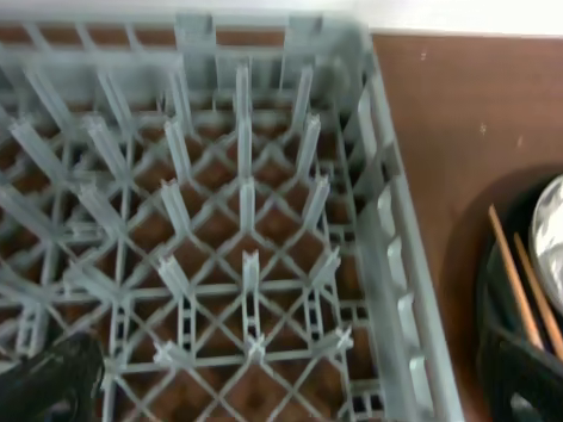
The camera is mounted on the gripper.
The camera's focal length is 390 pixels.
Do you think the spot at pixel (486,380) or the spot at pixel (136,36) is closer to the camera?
the spot at pixel (486,380)
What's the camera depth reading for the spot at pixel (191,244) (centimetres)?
33.3 centimetres
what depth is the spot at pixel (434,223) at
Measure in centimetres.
37.4 centimetres
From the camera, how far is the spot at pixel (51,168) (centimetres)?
32.2 centimetres
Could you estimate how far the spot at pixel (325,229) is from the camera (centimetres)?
34.6 centimetres
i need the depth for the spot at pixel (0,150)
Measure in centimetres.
36.1 centimetres
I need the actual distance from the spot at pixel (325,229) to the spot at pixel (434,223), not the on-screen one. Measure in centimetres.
11.5 centimetres
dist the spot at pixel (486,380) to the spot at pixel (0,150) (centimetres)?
42.0 centimetres
